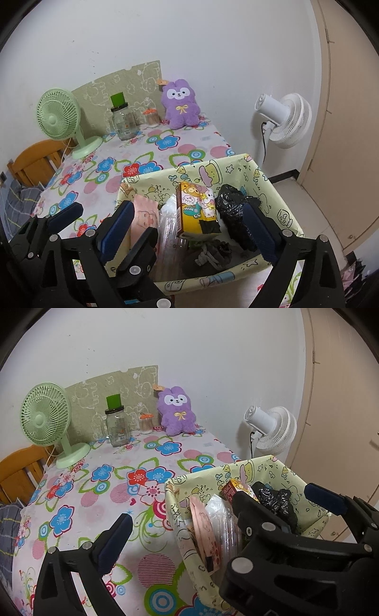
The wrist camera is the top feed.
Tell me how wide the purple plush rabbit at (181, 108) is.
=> I'd estimate 0.119 meters.
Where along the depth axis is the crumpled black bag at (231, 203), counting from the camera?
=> Roughly 0.181 meters.
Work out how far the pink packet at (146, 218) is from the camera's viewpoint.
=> Its depth is about 0.173 meters.
